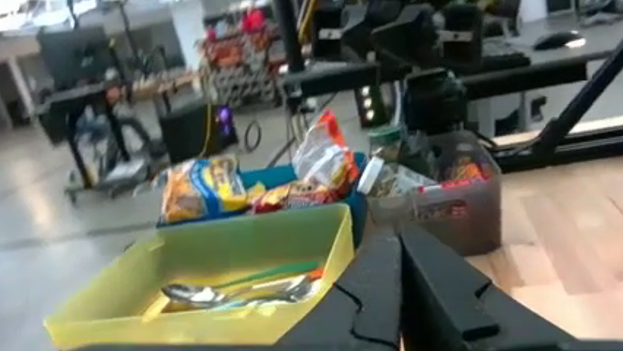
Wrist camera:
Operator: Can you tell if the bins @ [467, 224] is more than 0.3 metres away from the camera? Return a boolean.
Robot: true
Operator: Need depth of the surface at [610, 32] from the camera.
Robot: About 4.203 metres.
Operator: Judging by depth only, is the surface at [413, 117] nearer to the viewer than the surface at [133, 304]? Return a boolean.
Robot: false
